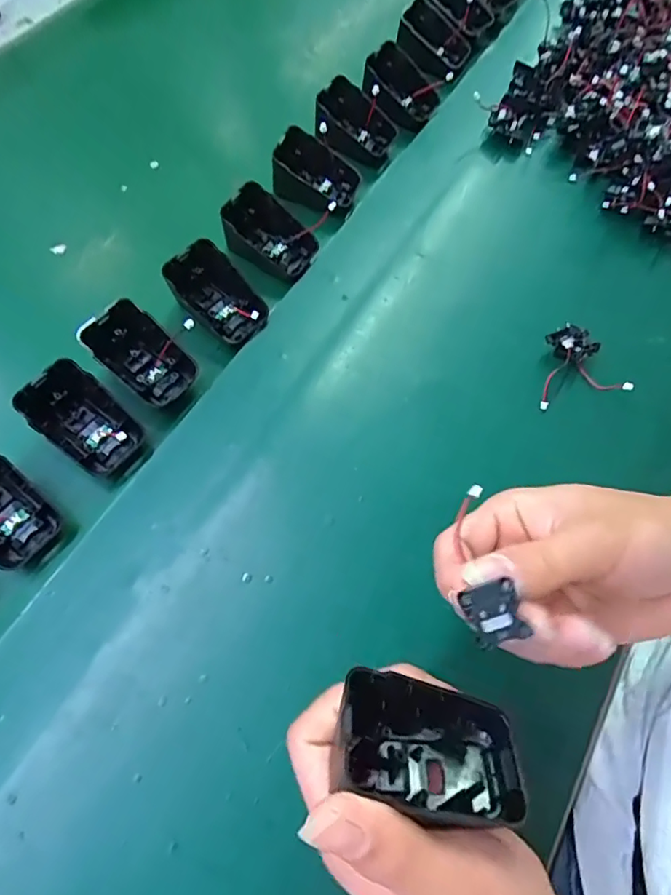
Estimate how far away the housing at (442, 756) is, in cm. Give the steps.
Opposite edges: (337, 728), (524, 788)
True size ≈ 7.4 cm
Apparent size = √((524 - 337)² + (788 - 728)²) = 196 px
Focal length ≈ 530 px
Depth = focal length × true size / apparent size = 530 × 7.4 / 196 = 20.0 cm
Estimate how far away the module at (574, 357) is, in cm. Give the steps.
Opposite edges: (543, 385), (634, 385)
True size ≈ 6.2 cm
Apparent size = 634 - 543 = 91 px
Depth = focal length × true size / apparent size = 530 × 6.2 / 91 = 36.1 cm
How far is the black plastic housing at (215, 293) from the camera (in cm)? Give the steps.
Opposite edges: (180, 254), (251, 338)
True size ≈ 7.7 cm
Apparent size = √((251 - 180)² + (338 - 254)²) = 110 px
Depth = focal length × true size / apparent size = 530 × 7.7 / 110 = 37.1 cm
